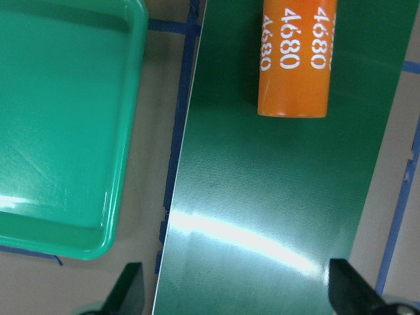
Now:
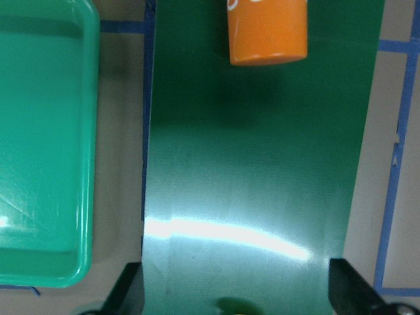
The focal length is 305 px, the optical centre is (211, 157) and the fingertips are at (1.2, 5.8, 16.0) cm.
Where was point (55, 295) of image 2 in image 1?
[76, 267]
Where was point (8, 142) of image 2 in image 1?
[50, 121]
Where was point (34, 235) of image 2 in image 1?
[64, 209]
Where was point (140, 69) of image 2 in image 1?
[178, 64]
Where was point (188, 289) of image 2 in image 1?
[202, 285]
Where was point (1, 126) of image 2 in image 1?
[47, 106]
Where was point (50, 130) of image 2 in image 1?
[91, 114]
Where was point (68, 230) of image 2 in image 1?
[96, 208]
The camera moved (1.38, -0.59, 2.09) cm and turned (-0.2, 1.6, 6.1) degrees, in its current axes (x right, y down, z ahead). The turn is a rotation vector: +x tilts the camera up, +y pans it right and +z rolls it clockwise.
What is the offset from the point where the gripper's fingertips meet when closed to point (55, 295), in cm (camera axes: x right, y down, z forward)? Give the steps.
In image 1: (76, 267)
Lens distortion: small
With the camera's turn undone = (76, 267) rotated by (0.2, -1.6, -6.1) degrees = (79, 281)
Parallax in x = 79 - 55 = 24 px
Pixels from centre = 79 - 211 = -132 px
Depth = (focal length · move right - pixels from centre · move ahead) / parallax = (305 · 1.38 - (-132) · 2.09) / 24 = (420.9 - (-275.88)) / 24 = 696.78 / 24 = 29.0 cm
Right of the camera = (x - centre x) · depth / focal length = (55 - 211) · 29.0 / 305 = -14.8 cm
Down from the camera = (y - centre y) · depth / focal length = (295 - 157) · 29.0 / 305 = 13.1 cm
From the fingertips = (right, down, depth) - fingertips = (-14.8, 13.1, 29.0) - (1.2, 5.8, 16.0) = (-16.0, 7.3, 13.0) cm
Between the fingers? no
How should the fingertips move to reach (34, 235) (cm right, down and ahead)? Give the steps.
In image 1: (64, 209)
Lens distortion: small
With the camera's turn undone = (64, 209) rotated by (0.2, -1.6, -6.1) degrees = (60, 225)
Parallax in x = 60 - 34 = 26 px
Pixels from centre = 60 - 211 = -151 px
Depth = (focal length · move right - pixels from centre · move ahead) / parallax = (305 · 1.38 - (-151) · 2.09) / 26 = (420.9 - (-315.59)) / 26 = 736.49 / 26 = 28.3 cm
Right of the camera = (x - centre x) · depth / focal length = (34 - 211) · 28.3 / 305 = -16.4 cm
Down from the camera = (y - centre y) · depth / focal length = (235 - 157) · 28.3 / 305 = 7.2 cm
From the fingertips = (right, down, depth) - fingertips = (-16.4, 7.2, 28.3) - (1.2, 5.8, 16.0) = (-17.6, 1.4, 12.3) cm
Between the fingers? no
